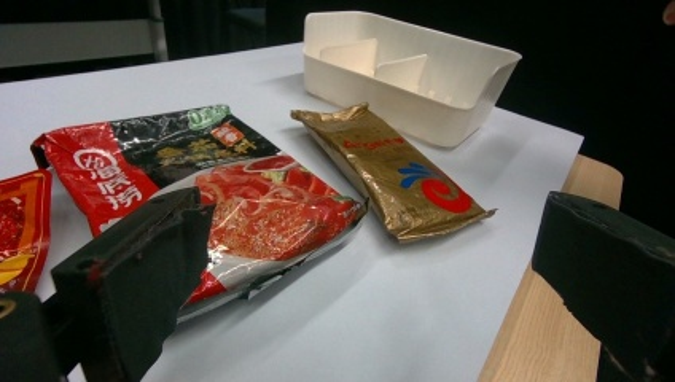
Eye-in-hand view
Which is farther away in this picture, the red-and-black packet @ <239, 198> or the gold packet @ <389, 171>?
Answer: the gold packet
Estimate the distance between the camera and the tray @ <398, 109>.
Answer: 373 millimeters
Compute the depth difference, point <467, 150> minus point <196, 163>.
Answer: 139 millimeters
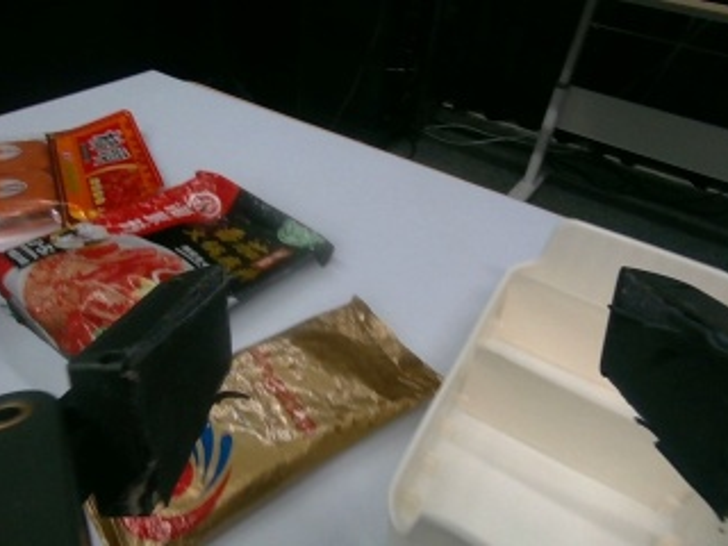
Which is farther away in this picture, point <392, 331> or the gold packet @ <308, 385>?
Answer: point <392, 331>
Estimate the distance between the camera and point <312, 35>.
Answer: 1463 millimeters
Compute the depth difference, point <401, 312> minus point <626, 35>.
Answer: -1270 millimeters
